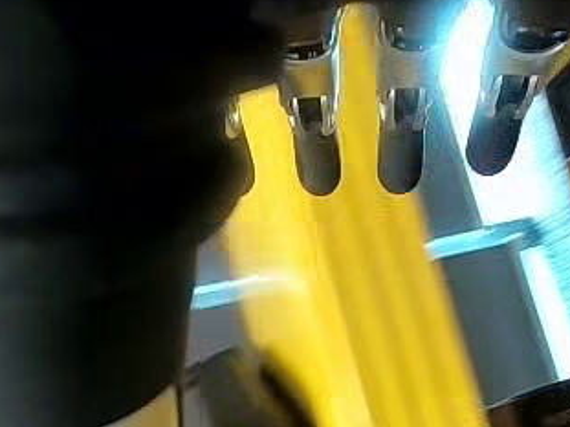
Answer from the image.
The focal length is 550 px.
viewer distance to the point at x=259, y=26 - 2.3 inches
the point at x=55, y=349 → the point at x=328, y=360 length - 6.1 inches
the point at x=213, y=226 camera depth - 2.8 inches
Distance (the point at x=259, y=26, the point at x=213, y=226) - 1.0 inches
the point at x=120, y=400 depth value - 3.1 inches
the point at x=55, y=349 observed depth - 2.8 inches
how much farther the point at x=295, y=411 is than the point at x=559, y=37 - 7.9 inches
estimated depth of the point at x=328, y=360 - 8.4 inches
